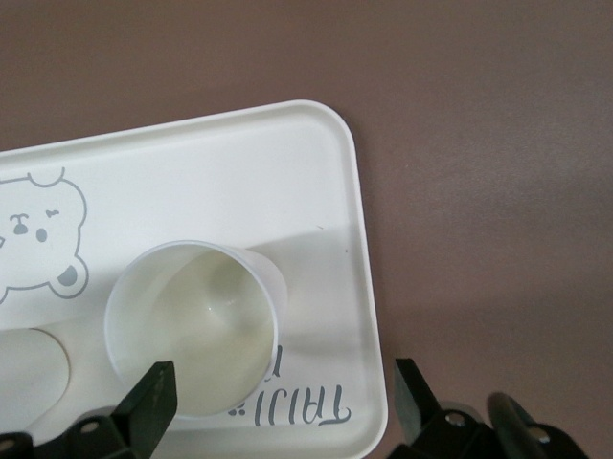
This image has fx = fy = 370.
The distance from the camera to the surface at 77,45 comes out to 24.9 cm.
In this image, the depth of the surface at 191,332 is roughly 21.9 cm.
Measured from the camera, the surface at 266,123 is 23.2 cm away.
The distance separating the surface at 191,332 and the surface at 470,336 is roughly 16.8 cm.
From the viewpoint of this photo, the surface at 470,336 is 22.3 cm away.
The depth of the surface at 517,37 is 21.7 cm.
